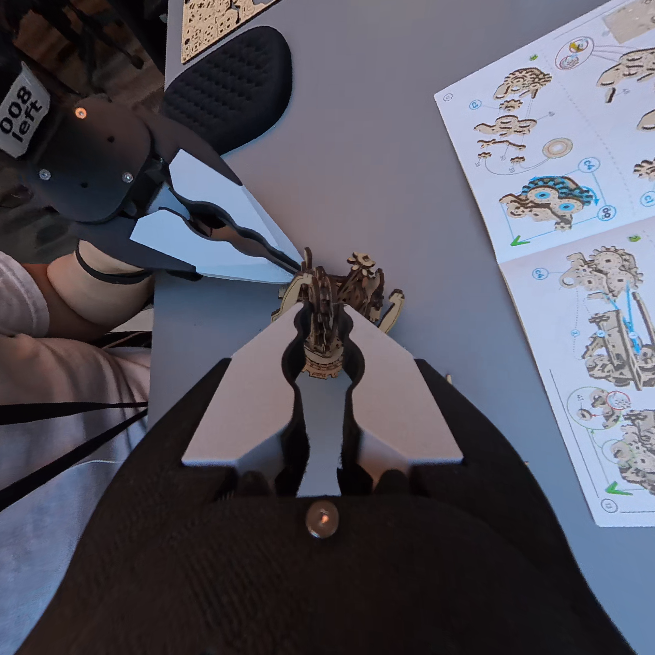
Comparing how far the spot at pixel [20, 256] and the wooden parts sheet at [216, 25] are from the camera, the nearer is the wooden parts sheet at [216, 25].
The z-distance from the camera to the spot at pixel [314, 403] is 21.8 centimetres.
As for the spot at pixel [201, 185] and the spot at pixel [328, 228], the farther away is the spot at pixel [328, 228].
Judging by eye, the spot at pixel [387, 163] is 22.8 centimetres from the camera.
The actual distance between the wooden parts sheet at [216, 25] and the spot at pixel [387, 163] is close to 33.6 centimetres.
Out of the spot at pixel [108, 251] and the spot at pixel [181, 32], the one further from the camera is the spot at pixel [181, 32].
The distance separating the spot at pixel [328, 228] and the spot at pixel [181, 32] is roughly 41.2 centimetres.
